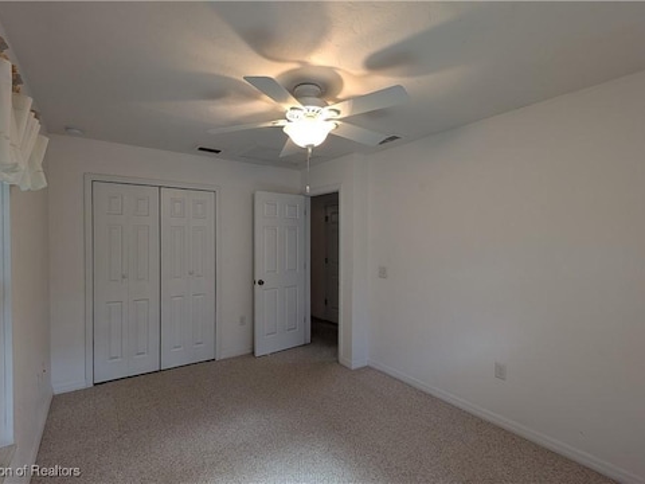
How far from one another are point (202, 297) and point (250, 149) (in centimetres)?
166

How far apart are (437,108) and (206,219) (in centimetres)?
253

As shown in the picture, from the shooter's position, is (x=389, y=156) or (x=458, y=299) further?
(x=389, y=156)

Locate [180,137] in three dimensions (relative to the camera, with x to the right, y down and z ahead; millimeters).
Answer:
(-1256, -920, 3015)

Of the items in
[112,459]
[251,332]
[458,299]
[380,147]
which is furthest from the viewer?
[251,332]

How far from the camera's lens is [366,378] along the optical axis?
3.39 meters

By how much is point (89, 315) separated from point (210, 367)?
49.1 inches

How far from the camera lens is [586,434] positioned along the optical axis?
218 cm

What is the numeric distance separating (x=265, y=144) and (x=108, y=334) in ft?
7.60

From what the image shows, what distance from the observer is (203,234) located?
12.2ft

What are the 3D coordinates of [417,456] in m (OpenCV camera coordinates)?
(0.59, 1.35, 2.21)

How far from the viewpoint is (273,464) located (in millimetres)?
2094

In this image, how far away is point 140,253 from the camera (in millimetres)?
3347

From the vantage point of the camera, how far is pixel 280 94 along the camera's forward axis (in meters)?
1.61

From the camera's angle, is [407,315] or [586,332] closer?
[586,332]

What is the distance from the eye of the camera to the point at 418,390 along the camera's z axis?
10.3 feet

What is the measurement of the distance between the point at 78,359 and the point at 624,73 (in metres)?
4.46

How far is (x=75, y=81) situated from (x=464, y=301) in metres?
3.06

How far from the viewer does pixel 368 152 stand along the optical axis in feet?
11.7

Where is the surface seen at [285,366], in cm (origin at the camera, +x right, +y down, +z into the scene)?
(-39, 131, 364)

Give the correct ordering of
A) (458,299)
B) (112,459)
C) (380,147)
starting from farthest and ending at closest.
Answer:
(380,147)
(458,299)
(112,459)

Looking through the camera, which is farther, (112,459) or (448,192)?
(448,192)

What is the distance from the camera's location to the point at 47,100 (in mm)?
2176
